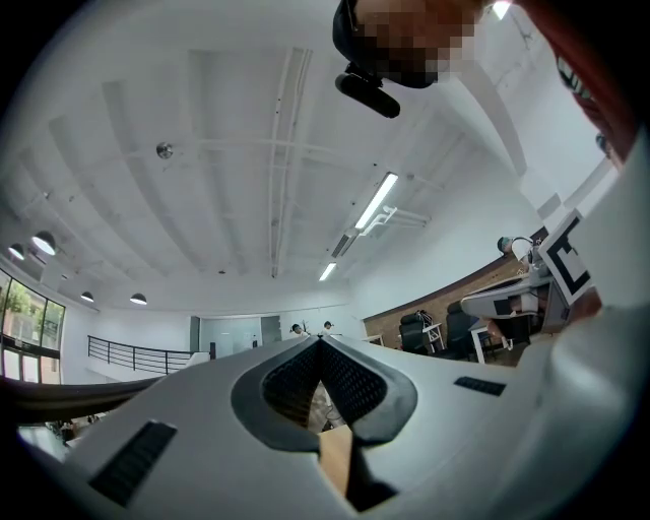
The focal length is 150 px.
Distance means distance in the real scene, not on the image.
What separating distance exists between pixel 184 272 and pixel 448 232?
23.438 ft

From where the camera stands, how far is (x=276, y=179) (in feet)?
7.016

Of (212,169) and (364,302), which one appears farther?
(364,302)

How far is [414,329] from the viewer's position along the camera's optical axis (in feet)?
7.257

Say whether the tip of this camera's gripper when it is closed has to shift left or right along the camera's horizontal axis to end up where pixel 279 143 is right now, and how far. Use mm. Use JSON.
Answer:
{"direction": "left", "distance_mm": 420}

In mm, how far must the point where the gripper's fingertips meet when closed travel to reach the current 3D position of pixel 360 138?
2435

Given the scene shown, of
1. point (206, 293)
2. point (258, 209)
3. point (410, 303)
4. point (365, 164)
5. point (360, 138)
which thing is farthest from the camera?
point (206, 293)

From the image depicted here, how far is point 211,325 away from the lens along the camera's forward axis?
15.352ft

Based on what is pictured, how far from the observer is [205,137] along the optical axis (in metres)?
1.335

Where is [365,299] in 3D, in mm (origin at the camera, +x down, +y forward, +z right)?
(1242, 4714, 1413)

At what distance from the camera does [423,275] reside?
9.305 ft

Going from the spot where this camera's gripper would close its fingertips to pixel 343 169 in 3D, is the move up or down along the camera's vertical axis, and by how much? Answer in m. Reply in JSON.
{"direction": "up", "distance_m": 1.476}

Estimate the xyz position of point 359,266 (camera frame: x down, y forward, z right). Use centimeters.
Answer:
(20.3, 491.2, 124.4)

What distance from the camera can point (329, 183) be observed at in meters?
2.365

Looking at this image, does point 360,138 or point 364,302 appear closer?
point 360,138

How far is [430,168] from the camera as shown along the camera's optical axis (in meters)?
2.029

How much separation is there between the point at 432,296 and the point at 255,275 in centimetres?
494.9

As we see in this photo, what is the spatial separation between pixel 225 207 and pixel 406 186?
127.51 inches

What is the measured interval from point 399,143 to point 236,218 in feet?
9.957

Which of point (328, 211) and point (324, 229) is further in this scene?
point (324, 229)

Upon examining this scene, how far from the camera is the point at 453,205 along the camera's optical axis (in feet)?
6.950

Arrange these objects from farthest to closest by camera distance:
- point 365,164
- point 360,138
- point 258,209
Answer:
point 258,209, point 365,164, point 360,138

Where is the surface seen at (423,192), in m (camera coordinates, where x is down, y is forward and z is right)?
(-1.290, 2.446, 1.931)

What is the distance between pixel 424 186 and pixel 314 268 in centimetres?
386.6

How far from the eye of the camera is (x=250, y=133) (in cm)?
147.7

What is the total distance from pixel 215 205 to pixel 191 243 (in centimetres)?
150.5

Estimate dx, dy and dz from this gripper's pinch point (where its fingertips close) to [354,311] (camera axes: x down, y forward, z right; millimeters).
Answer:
(1765, 5121, 1203)
